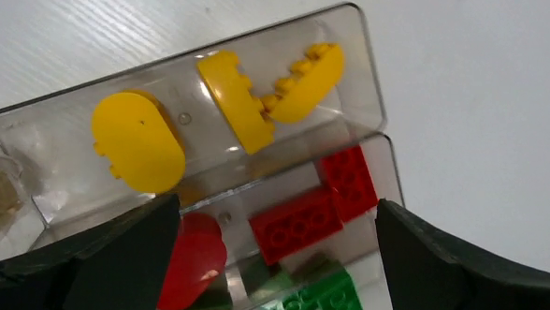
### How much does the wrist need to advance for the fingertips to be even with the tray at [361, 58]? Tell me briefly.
About 15.6 cm, forward only.

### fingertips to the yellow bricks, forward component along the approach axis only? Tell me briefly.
Roughly 6.3 cm.

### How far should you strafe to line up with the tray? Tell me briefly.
Roughly 5.9 cm right.

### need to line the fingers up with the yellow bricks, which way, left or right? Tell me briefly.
Left, no doubt.

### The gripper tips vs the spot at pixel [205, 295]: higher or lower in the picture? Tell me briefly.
In the picture, the gripper tips appear higher than the spot at pixel [205, 295].

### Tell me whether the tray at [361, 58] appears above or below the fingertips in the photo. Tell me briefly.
In the photo, the tray at [361, 58] is above the fingertips.

